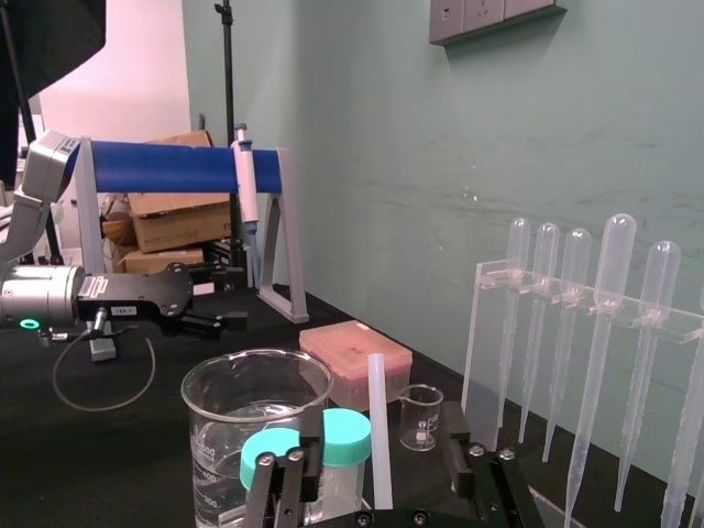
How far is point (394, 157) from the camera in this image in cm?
101.8

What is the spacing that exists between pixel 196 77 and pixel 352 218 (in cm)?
163.0

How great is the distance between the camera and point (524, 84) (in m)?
0.72

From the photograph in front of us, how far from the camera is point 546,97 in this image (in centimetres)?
68.8

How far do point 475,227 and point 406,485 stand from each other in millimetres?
582

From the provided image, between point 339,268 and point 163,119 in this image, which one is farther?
point 163,119

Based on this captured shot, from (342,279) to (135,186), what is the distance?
0.76 meters

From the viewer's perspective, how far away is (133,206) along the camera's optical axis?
1650 mm

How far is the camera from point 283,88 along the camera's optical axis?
145.6cm

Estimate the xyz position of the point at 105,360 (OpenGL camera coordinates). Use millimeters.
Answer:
(-317, -113, -543)

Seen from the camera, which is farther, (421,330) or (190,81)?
(190,81)

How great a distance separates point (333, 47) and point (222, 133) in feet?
3.44

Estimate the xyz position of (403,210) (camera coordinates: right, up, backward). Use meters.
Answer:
(0.109, 0.141, -1.013)

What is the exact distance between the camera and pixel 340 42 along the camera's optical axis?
114.8 centimetres

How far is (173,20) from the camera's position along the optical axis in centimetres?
231.1

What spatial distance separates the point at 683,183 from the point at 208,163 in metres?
0.64

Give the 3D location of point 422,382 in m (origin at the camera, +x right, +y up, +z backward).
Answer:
(0.081, -0.135, -0.526)

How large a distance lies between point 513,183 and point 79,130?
230.3 cm

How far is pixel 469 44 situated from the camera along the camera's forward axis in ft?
2.63

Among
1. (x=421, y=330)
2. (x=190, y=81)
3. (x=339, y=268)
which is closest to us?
(x=421, y=330)

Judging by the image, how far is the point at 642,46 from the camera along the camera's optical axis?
568 mm

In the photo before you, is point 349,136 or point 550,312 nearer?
point 550,312

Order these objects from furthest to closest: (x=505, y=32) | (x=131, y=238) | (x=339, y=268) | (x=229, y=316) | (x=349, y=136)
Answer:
(x=131, y=238) > (x=339, y=268) > (x=349, y=136) > (x=505, y=32) > (x=229, y=316)
